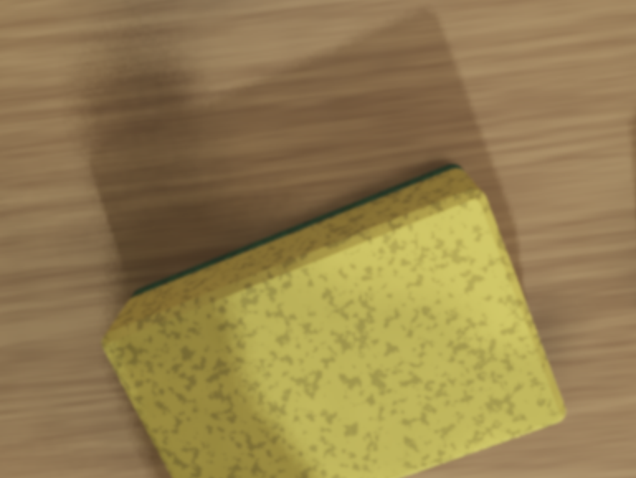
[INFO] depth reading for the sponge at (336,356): 18.4 centimetres.
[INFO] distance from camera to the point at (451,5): 18.9 centimetres.
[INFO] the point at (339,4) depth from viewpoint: 19.0 centimetres.
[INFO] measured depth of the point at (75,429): 22.9 centimetres.
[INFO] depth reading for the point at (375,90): 19.6 centimetres.
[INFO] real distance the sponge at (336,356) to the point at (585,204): 8.3 centimetres.
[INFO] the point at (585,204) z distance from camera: 20.5 centimetres.
